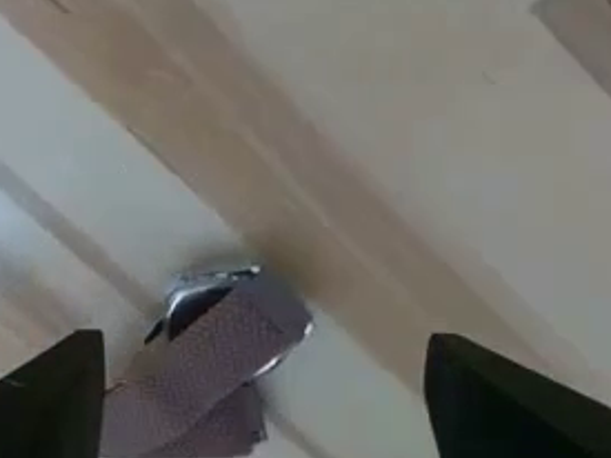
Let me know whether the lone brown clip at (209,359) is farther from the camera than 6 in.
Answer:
yes
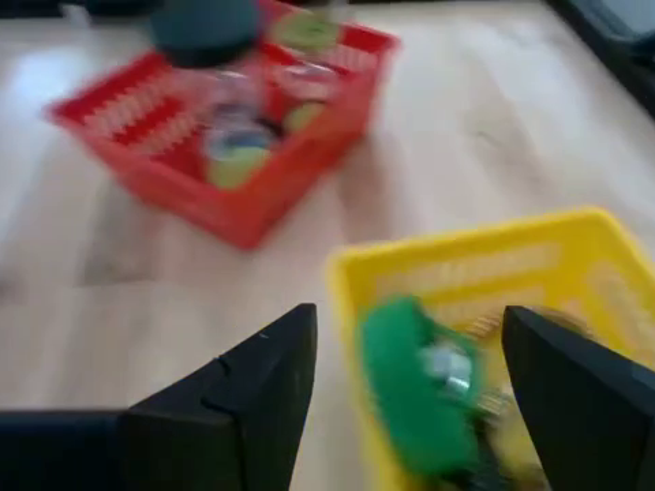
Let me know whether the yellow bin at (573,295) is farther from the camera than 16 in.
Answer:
no
